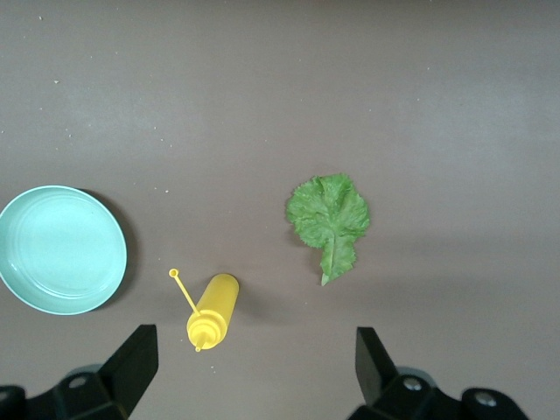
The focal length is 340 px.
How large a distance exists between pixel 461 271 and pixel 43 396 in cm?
56.0

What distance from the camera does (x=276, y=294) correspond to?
537mm

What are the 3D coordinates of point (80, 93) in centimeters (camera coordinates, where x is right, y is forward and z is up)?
(-29.7, 49.5, 17.5)

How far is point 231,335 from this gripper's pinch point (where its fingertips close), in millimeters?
414

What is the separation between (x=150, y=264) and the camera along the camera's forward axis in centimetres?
53.0

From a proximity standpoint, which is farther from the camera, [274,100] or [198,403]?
[198,403]

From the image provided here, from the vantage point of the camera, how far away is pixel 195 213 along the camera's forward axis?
1.704ft

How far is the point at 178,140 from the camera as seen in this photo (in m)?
0.504

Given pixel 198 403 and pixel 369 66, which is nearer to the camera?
pixel 369 66

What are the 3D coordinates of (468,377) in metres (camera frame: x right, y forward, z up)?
(0.310, 0.557, -0.276)

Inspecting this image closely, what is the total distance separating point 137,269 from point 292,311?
253 mm

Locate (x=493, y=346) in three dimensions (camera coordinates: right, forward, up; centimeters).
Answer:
(34.7, 55.0, -22.1)

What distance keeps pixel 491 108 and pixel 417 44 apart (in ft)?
0.480

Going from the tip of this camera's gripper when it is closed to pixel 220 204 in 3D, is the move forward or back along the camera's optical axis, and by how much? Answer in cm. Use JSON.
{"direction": "forward", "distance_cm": 35.4}

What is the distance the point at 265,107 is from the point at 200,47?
0.126 meters

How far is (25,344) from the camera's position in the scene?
54.7 cm

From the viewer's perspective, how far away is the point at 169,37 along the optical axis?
485mm

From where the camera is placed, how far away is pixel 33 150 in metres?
0.506

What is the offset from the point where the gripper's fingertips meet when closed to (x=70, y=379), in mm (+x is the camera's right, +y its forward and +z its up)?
(-56, -58, 7)

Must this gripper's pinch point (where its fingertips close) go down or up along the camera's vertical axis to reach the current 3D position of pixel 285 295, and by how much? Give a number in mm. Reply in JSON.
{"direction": "down", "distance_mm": 73}

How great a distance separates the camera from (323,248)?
0.522 metres

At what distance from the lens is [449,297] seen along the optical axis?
53.8 centimetres

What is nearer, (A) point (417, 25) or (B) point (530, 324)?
(A) point (417, 25)

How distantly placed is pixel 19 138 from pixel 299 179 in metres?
0.425

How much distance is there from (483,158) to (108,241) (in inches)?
23.05
